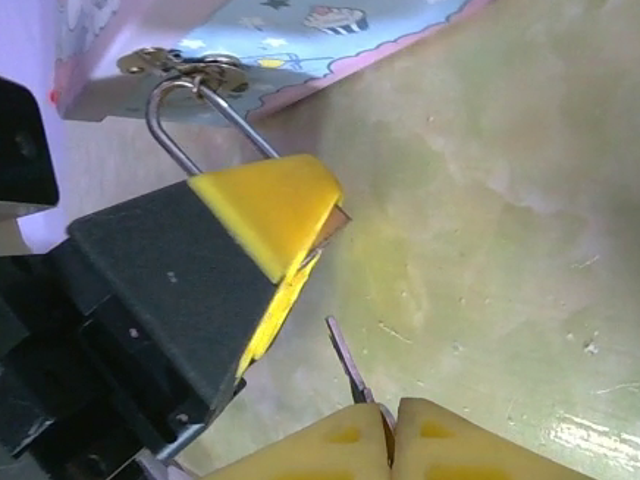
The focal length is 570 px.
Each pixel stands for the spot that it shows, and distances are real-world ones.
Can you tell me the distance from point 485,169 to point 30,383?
119mm

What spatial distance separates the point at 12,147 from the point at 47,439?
3.57 inches

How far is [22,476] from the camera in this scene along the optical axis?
0.134 meters

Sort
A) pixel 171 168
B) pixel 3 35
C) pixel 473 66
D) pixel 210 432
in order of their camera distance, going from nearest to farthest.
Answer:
1. pixel 473 66
2. pixel 210 432
3. pixel 171 168
4. pixel 3 35

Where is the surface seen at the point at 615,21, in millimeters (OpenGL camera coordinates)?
(63, 46, -113)

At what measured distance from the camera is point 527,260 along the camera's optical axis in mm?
136

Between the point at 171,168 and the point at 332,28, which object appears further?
the point at 171,168

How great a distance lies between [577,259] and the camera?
0.125m

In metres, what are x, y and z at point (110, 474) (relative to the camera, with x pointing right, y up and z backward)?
(-0.049, -0.055, -0.143)

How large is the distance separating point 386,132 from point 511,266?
0.208 ft

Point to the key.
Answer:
(350,366)

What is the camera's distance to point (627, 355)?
4.55 inches

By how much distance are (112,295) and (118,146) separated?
34.7 centimetres

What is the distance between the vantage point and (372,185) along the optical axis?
0.188 metres

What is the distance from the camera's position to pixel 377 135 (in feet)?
0.606

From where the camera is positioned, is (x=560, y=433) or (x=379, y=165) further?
(x=379, y=165)

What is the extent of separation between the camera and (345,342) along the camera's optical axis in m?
0.202

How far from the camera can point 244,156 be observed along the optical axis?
0.891ft
